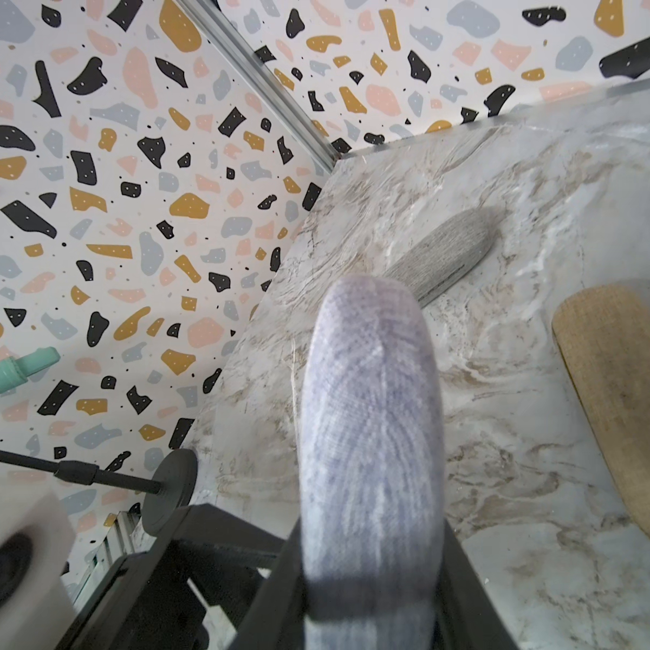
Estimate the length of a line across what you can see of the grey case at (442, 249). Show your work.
Actual size: about 5.8 cm
Edges: (429, 233), (463, 275)
Apparent size = sqrt((463 - 429)^2 + (275 - 233)^2) = 54 px
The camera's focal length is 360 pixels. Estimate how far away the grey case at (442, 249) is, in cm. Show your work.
Depth = focal length * actual size / apparent size = 360 * 5.8 / 54 = 38.7 cm
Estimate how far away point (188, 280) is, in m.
0.638
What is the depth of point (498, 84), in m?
0.470
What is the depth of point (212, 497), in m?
0.485
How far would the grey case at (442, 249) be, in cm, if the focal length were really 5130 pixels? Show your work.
Depth = focal length * actual size / apparent size = 5130 * 5.8 / 54 = 551.0 cm
